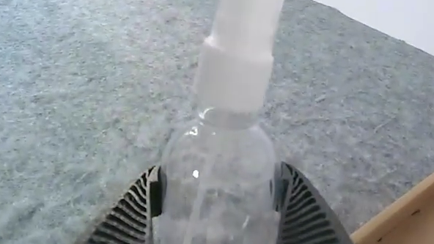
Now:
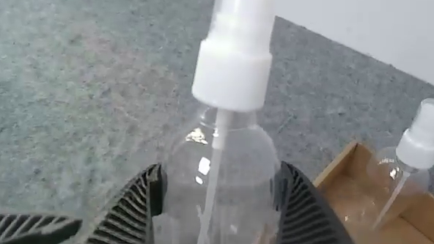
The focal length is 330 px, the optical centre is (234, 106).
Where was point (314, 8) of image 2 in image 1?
[419, 19]
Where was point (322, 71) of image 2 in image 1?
[425, 82]
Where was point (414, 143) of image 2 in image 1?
out of view
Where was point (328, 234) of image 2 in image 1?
on the gripper
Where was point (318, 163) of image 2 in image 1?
[425, 171]
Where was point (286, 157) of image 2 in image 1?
[384, 158]
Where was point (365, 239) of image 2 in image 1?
out of view
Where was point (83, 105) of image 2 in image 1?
[171, 73]
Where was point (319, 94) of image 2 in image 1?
[423, 103]
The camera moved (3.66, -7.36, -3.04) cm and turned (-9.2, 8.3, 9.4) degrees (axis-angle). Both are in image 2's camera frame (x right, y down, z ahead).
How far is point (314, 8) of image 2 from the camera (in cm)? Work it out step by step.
Match in image 1: (419, 19)
Lens distortion: small
Without the rotation = (419, 19) rotated by (9.2, -8.3, -9.4) degrees = (349, -59)
Parallax in y = -59 − 8 = -67 px
Pixels from centre = -59 − 106 = -165 px
Depth = (focal length × move down − pixels from centre × move ahead) ÷ parallax = (330 × (-7.36) − (-165) × (-3.04)) ÷ (-67) = (-2428.8 − 501.6) ÷ (-67) = -2930.4 ÷ (-67) = 43.7 cm
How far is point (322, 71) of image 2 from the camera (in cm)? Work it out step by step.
Match in image 1: (425, 82)
Lens distortion: small
Without the rotation = (425, 82) rotated by (9.2, -8.3, -9.4) degrees = (360, 5)
Parallax in y = 5 − 71 = -66 px
Pixels from centre = 5 − 106 = -101 px
Depth = (focal length × move down − pixels from centre × move ahead) ÷ parallax = (330 × (-7.36) − (-101) × (-3.04)) ÷ (-66) = (-2428.8 − 307.04) ÷ (-66) = -2735.84 ÷ (-66) = 41.5 cm
